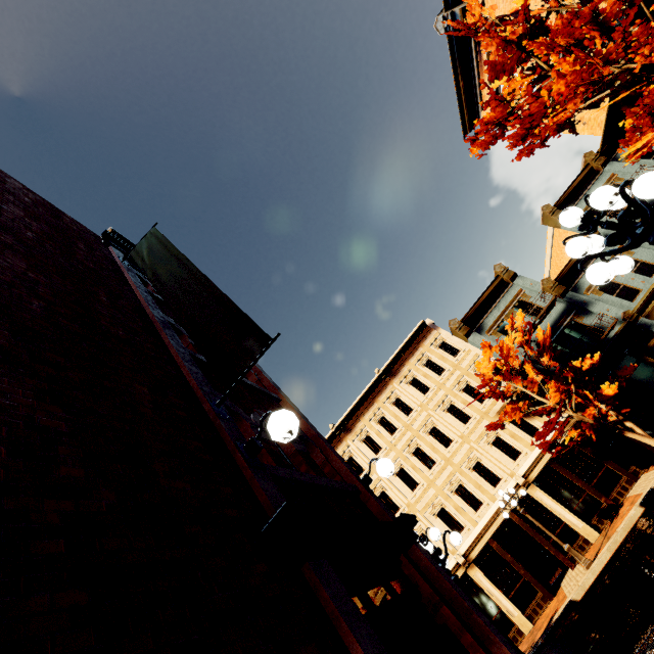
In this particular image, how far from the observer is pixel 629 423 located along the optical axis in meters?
14.5

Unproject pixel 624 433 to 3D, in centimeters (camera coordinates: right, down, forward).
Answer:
(1301, 466, 1428)

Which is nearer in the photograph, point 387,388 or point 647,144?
point 647,144

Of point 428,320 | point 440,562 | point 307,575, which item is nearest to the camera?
point 307,575

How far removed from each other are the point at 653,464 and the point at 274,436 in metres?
19.7

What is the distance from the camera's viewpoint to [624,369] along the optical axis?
1519cm

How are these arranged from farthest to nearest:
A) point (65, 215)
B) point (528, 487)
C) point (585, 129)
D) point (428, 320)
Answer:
1. point (428, 320)
2. point (528, 487)
3. point (585, 129)
4. point (65, 215)

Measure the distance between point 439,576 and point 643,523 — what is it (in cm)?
1156

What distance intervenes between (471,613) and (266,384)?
16.7 feet

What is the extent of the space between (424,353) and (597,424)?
10.0m

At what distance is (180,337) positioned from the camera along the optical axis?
608 cm

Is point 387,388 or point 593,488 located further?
point 387,388

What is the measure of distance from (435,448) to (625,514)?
8.45 m

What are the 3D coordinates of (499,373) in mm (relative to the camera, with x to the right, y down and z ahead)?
(9667, 2610, 18359)

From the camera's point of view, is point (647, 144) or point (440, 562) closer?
point (440, 562)

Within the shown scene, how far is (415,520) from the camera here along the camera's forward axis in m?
5.09

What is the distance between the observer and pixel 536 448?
17.2m

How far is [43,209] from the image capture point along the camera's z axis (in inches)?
239

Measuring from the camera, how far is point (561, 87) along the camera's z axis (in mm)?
8773

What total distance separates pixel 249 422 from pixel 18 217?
4411mm

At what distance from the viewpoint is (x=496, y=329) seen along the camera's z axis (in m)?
20.9

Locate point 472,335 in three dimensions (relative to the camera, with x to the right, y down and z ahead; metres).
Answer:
(9.41, 0.56, 21.12)

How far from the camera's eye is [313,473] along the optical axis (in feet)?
15.5
